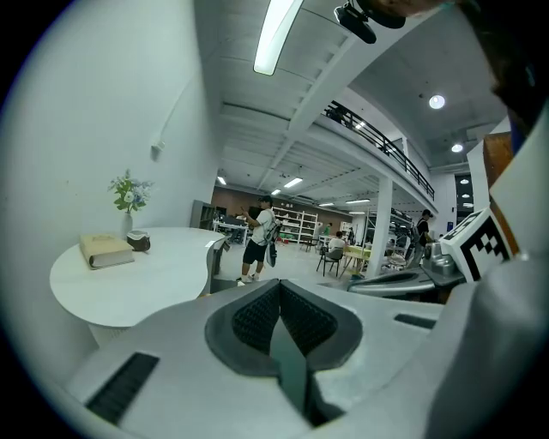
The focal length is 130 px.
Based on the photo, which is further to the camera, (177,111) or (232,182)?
(232,182)

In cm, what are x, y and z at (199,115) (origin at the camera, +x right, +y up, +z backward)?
(-81.3, 108.6, -104.2)

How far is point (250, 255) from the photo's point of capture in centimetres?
216.4

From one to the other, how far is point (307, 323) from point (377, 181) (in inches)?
182.25

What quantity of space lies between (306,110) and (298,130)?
45.4cm

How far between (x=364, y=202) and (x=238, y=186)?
198.61 inches

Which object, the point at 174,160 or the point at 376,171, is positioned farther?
the point at 376,171

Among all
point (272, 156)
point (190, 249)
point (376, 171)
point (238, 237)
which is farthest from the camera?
point (238, 237)

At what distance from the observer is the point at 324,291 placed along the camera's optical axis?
0.252 feet

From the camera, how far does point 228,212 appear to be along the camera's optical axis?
16.046ft

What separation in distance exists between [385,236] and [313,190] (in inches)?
118.92

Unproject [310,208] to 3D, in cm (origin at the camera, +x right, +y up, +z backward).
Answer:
(135.7, 34.3, -496.6)

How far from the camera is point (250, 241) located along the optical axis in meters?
2.241

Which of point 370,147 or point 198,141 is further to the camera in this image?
point 370,147

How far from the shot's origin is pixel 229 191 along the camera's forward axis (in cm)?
483.3

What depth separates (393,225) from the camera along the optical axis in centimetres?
260.4

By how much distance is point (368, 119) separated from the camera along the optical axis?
2145 millimetres

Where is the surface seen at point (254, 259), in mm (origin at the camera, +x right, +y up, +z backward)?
(-383, -735, -2191)

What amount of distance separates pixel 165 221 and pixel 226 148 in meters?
2.833

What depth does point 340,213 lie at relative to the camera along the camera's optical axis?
522.7 cm

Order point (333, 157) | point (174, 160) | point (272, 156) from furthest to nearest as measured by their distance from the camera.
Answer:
point (272, 156) → point (333, 157) → point (174, 160)

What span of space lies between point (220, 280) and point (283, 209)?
137.37 inches

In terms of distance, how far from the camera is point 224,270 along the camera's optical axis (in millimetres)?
2434
